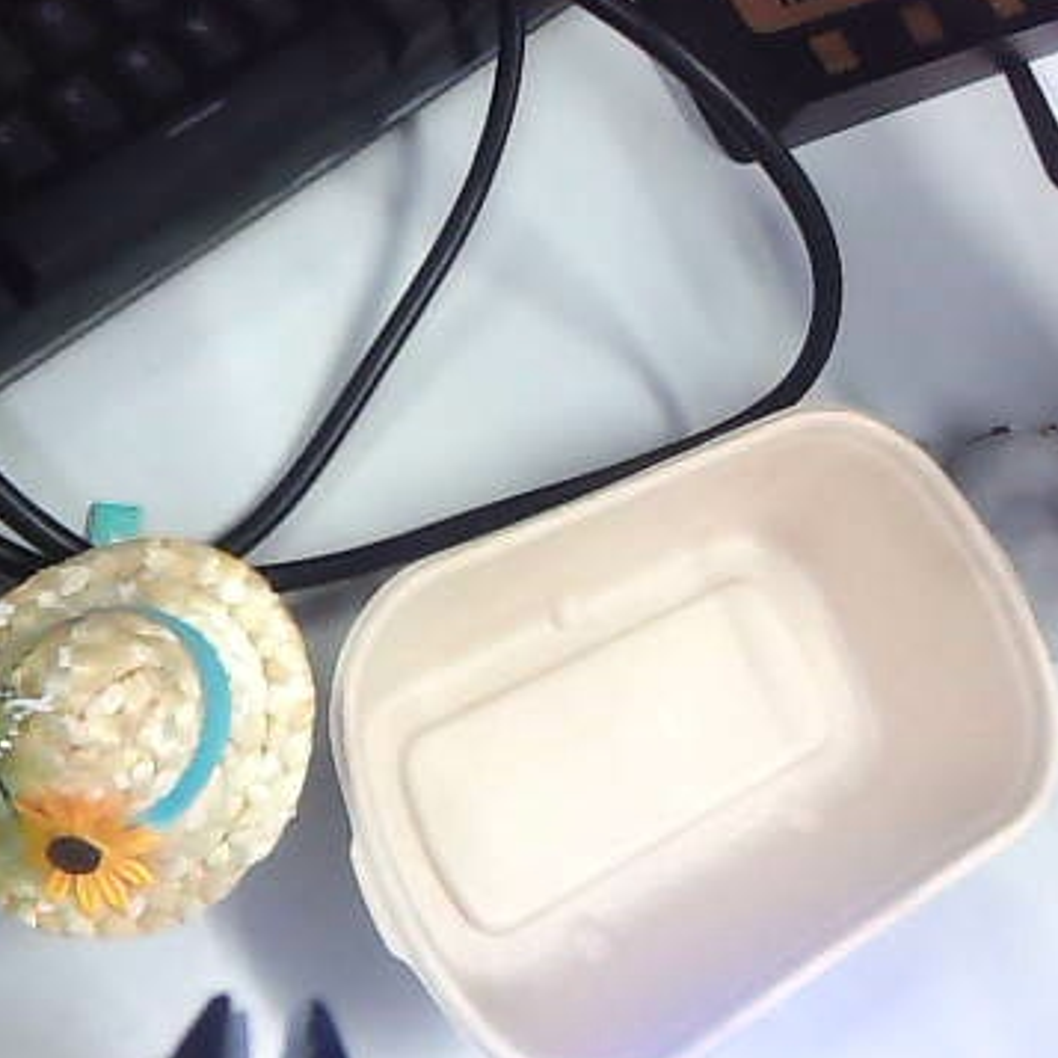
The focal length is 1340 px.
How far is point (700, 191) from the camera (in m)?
0.415
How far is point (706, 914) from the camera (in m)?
0.319
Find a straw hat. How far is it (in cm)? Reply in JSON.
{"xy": [131, 691], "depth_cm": 23.4}
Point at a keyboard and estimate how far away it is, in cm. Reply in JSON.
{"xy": [66, 19], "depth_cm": 30.7}
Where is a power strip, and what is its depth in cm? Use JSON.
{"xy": [843, 1], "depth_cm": 42.2}
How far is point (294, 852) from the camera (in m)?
0.302
